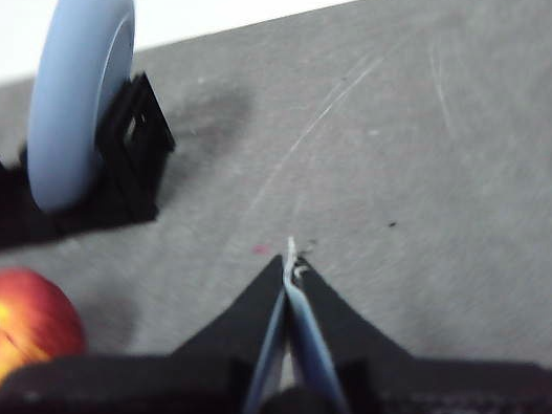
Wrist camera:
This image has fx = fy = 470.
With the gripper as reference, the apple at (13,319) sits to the left.
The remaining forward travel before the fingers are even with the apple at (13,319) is 7.4 centimeters.
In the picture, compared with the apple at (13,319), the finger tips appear higher.
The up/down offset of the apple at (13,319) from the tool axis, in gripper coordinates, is 7.5 centimeters down.
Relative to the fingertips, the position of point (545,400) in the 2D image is lower.
